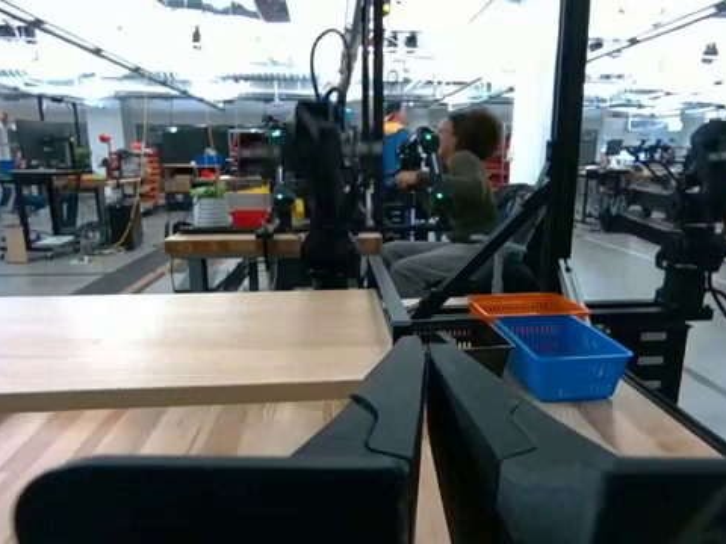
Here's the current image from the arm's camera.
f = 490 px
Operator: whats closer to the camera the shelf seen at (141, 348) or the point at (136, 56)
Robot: The shelf seen at (141, 348)
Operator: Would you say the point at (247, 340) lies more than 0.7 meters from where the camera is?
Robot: No
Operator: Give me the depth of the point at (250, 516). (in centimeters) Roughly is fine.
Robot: 3 centimeters
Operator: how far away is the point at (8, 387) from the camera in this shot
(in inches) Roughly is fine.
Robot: 11 inches
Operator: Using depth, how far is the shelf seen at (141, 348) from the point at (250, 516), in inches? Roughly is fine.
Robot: 12 inches
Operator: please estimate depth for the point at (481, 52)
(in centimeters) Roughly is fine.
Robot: 422 centimeters
